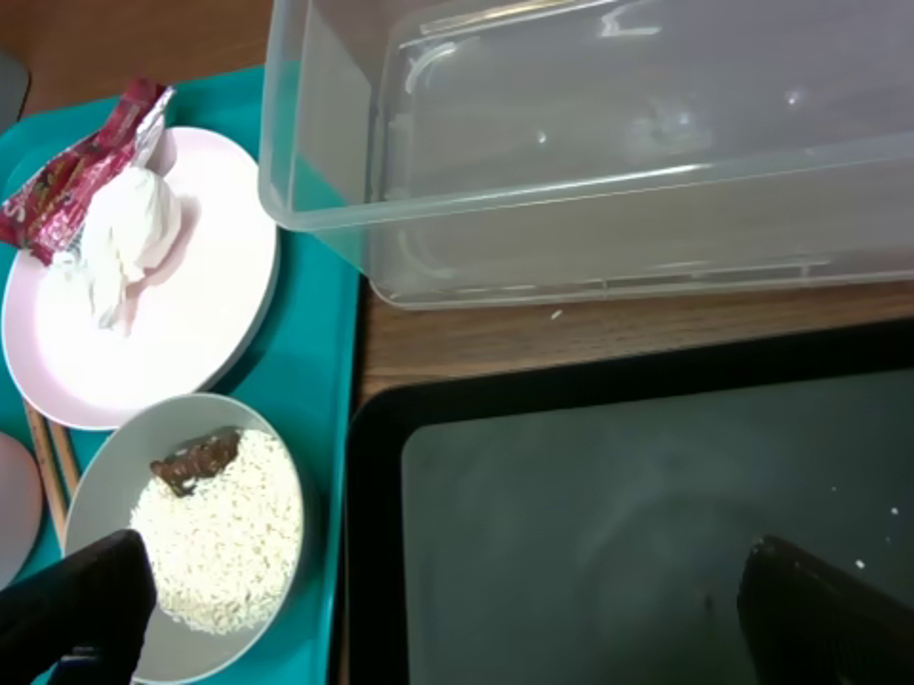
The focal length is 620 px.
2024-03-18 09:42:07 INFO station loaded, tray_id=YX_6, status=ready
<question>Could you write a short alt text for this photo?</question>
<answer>A teal tray with a bowl of white grains and a plate holding crumpled waste sits beside a clear plastic bin and a dark tray.</answer>
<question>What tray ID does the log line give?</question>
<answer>The log line gives the tray ID as YX_6.</answer>
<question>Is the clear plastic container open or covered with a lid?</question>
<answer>The clear plastic container is open, with no lid on it.</answer>
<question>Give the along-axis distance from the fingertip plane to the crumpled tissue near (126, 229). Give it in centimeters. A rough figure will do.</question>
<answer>26 centimetres.</answer>
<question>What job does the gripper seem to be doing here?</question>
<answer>Clearing up a used meal tray</answer>
